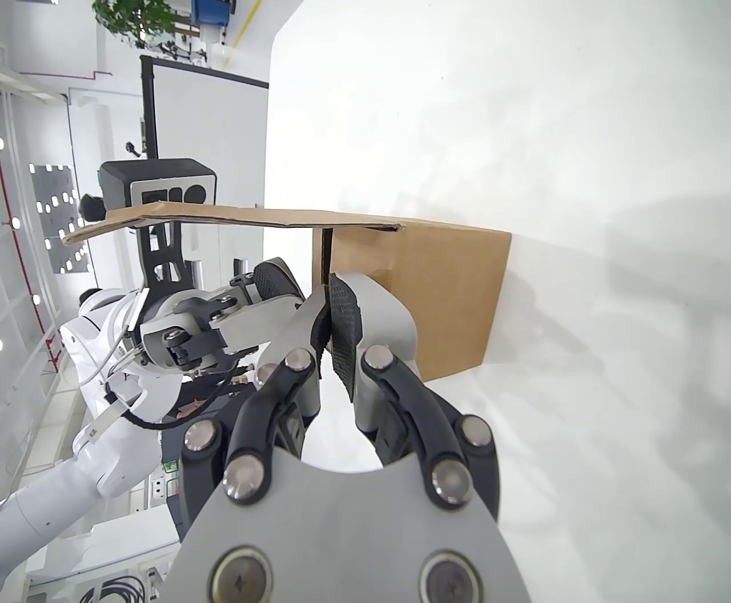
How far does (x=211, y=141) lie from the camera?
2.327 ft

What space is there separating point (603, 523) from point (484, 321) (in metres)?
0.110

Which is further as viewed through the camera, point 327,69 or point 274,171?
point 274,171

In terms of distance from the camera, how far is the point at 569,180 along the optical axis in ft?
0.390

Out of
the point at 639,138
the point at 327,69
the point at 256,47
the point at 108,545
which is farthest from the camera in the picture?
the point at 108,545

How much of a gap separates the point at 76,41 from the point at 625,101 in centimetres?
704.6

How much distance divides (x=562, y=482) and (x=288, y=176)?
1.496 ft

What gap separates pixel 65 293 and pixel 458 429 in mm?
7004

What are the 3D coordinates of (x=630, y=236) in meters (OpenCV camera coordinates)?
(0.112, -0.021, 0.101)

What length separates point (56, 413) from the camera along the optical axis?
4.736m

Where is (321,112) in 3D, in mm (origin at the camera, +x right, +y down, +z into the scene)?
(-37, -212, 326)

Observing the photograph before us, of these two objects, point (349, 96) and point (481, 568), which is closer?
point (481, 568)

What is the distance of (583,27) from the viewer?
0.104 meters

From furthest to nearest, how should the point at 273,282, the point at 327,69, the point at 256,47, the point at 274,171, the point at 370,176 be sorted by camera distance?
1. the point at 256,47
2. the point at 274,171
3. the point at 327,69
4. the point at 370,176
5. the point at 273,282

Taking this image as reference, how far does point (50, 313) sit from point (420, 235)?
723.4cm

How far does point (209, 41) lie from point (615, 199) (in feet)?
19.408

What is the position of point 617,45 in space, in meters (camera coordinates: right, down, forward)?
(0.108, -0.098, 0.095)

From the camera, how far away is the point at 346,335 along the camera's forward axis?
10.7 cm

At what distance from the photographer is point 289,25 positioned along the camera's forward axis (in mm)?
388

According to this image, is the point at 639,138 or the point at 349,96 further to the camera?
the point at 349,96

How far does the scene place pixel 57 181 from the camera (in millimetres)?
4277

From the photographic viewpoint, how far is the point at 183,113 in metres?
0.655

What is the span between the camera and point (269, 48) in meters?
2.287
